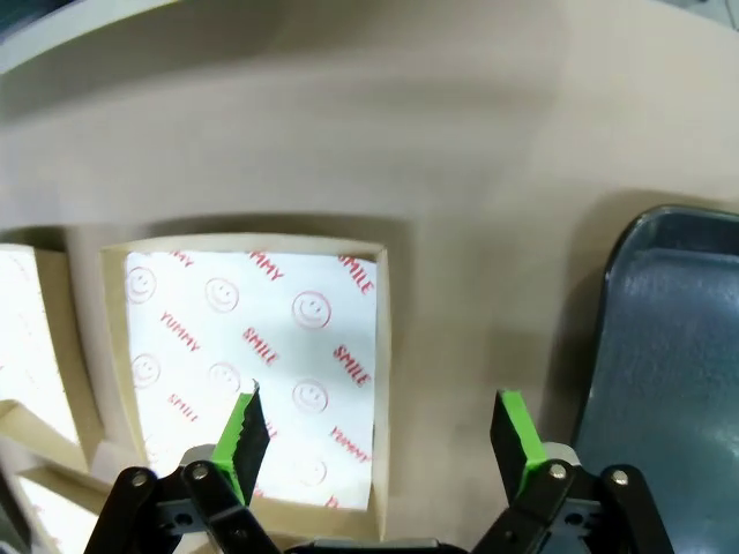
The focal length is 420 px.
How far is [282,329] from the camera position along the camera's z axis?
0.602 ft

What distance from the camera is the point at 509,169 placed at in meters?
0.157

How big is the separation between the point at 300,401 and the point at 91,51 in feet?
0.719

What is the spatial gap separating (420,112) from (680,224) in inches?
4.49

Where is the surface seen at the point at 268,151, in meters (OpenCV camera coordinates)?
(-0.045, -0.057, 0.166)

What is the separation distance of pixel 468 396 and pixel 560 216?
0.089m

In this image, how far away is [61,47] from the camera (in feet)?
0.544

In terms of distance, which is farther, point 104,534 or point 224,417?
point 224,417

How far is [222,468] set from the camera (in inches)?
4.04

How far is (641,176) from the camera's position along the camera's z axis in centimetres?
15.0

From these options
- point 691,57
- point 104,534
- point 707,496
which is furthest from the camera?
point 707,496

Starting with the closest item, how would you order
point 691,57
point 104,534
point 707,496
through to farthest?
point 104,534, point 691,57, point 707,496

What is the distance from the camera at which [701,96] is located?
0.135 metres

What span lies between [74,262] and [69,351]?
0.052 meters

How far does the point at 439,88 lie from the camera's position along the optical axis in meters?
0.152

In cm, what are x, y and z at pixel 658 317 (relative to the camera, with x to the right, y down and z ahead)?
(12.9, 1.4, 16.0)

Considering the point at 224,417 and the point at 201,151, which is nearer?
the point at 201,151

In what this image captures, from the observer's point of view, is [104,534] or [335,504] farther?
[335,504]

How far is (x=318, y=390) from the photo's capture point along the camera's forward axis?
0.189 meters

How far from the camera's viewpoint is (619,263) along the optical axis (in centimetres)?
13.7

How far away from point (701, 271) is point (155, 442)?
29.9 cm

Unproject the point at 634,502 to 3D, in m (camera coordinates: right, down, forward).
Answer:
(0.062, 0.051, 0.077)

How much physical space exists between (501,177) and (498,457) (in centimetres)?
10.5
